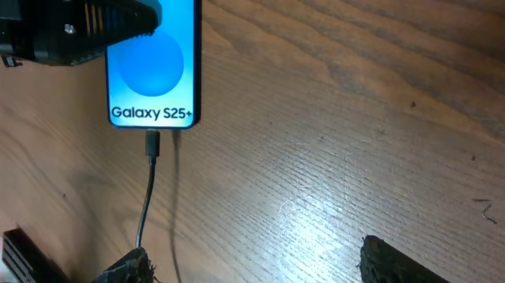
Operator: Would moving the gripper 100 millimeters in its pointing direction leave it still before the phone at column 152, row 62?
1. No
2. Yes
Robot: 2.
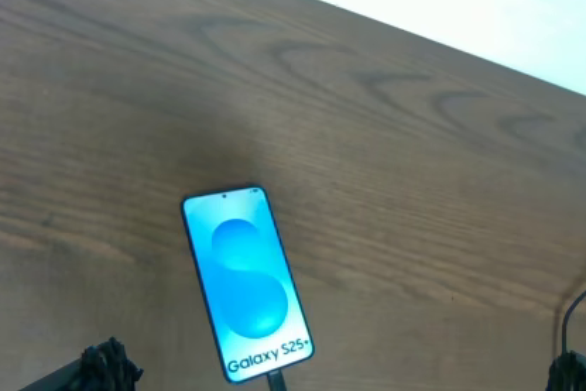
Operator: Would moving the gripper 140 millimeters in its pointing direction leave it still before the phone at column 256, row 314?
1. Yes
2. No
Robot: 1.
